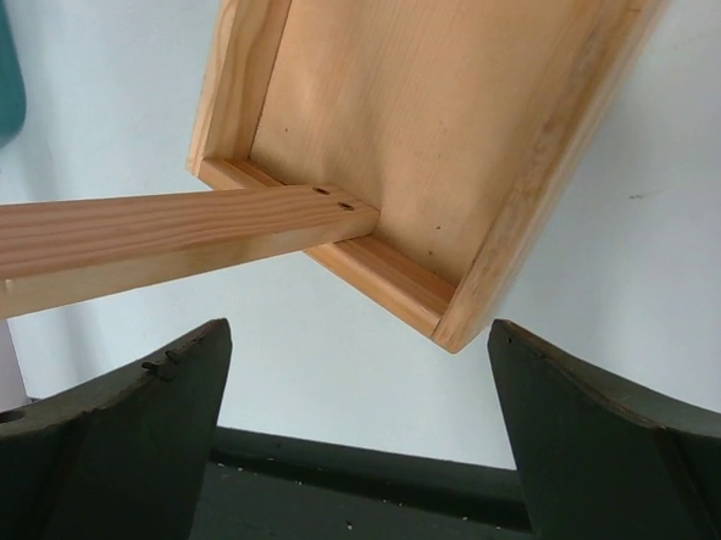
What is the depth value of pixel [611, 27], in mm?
190

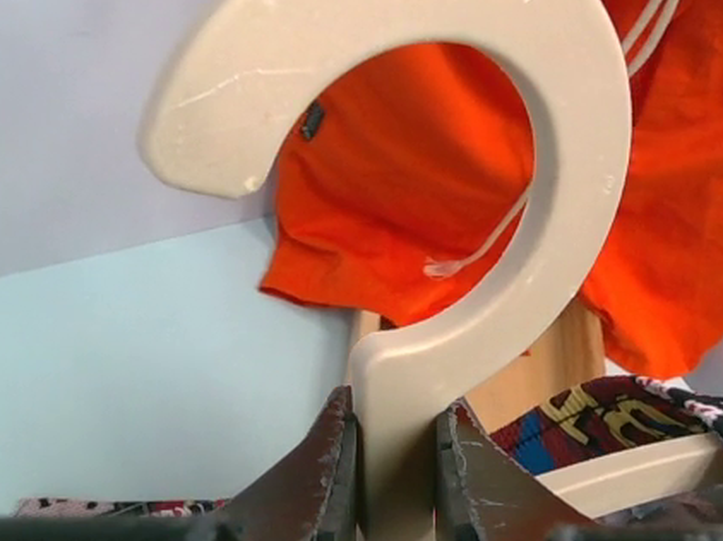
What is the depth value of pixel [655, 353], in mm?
676

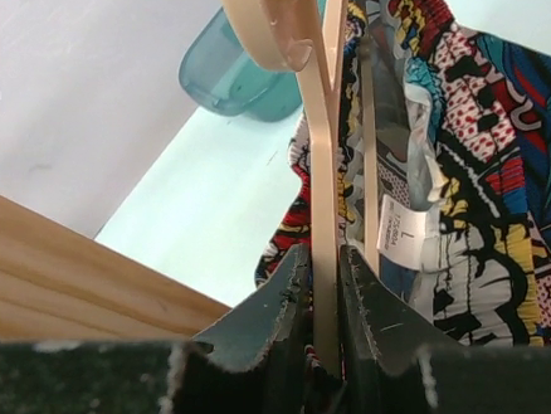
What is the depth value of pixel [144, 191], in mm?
858

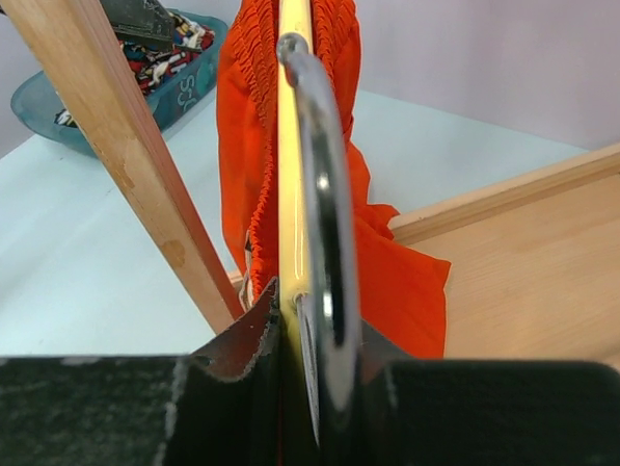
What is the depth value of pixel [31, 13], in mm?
107

